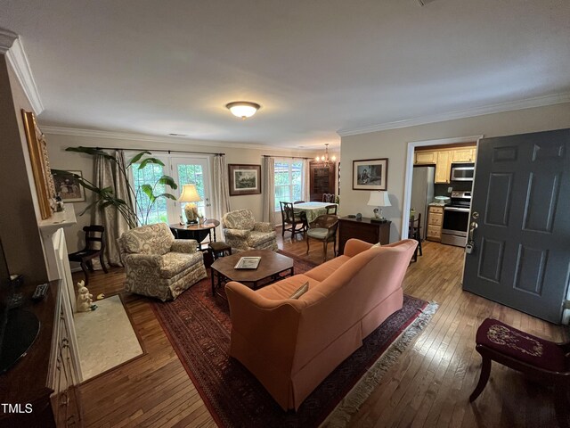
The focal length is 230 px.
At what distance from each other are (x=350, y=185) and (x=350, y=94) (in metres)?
2.29

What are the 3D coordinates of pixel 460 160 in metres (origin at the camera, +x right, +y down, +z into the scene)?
(3.75, -1.14, 5.02)

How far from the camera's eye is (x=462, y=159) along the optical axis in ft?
16.3

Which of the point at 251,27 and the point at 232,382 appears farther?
the point at 232,382

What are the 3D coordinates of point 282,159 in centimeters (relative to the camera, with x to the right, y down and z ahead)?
(-7, -166, 708)

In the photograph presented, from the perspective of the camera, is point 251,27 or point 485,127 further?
point 485,127

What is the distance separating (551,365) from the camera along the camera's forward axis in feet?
4.77

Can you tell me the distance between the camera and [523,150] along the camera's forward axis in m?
2.53

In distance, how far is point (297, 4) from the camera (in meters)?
1.16

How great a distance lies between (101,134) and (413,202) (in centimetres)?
630

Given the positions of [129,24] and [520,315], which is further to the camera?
[520,315]

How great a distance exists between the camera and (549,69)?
1.89m

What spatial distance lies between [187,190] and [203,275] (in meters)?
1.67

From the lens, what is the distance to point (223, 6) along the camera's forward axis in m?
1.17

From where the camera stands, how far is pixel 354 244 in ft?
9.62

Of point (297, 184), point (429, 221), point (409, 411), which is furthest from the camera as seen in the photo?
point (297, 184)

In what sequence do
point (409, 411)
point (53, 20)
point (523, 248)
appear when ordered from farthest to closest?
point (523, 248), point (409, 411), point (53, 20)

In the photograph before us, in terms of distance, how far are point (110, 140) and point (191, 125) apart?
1.74 metres

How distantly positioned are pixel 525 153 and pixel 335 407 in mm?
3127

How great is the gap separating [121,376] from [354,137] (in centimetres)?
456

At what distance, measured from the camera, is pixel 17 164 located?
147cm

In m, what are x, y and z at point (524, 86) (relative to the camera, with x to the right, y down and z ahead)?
(2.33, -1.23, 2.28)

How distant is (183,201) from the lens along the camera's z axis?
14.2 ft
